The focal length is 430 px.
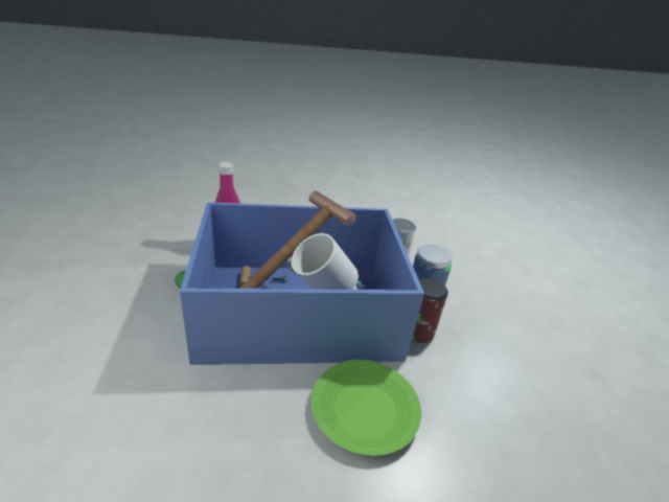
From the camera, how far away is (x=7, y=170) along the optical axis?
130.5cm

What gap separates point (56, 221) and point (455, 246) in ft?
3.49

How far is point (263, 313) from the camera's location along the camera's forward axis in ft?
2.33

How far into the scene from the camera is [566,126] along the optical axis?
2.38 metres

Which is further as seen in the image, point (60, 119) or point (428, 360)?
point (60, 119)

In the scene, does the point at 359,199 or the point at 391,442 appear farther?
the point at 359,199

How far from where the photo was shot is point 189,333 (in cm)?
71.8

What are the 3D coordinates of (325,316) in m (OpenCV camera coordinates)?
(-0.015, 0.112, 0.729)

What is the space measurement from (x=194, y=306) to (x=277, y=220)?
1.048 ft

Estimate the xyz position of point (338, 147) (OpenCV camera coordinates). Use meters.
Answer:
(0.015, -0.423, 1.746)

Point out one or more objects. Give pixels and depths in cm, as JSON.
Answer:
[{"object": "mug", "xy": [316, 257], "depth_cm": 83.4}, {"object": "can", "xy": [430, 310], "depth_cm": 80.9}, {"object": "plate", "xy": [366, 407], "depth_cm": 71.9}, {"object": "hammer", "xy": [301, 236], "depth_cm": 81.0}]

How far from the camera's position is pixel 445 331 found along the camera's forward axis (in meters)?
0.90

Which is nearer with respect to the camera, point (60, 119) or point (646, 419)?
point (646, 419)

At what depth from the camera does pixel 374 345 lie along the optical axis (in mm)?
783

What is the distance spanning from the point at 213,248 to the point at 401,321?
0.47m

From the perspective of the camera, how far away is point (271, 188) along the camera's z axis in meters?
1.38

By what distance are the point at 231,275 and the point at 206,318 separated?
0.929 ft

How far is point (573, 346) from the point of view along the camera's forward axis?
89.8 centimetres
